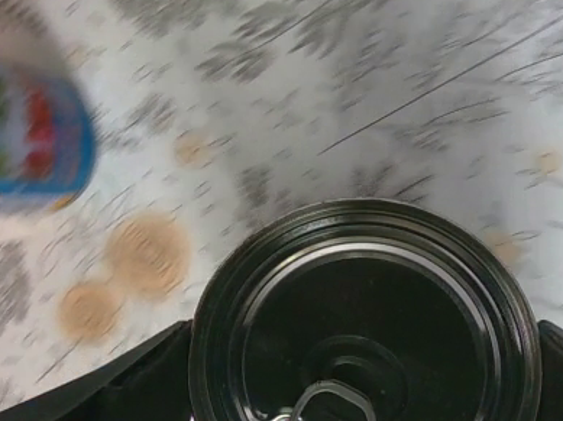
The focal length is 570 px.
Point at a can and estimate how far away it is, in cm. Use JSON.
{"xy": [366, 365], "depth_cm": 13.4}
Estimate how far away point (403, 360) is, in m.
0.132
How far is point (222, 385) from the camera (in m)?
0.137
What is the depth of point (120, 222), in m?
0.256
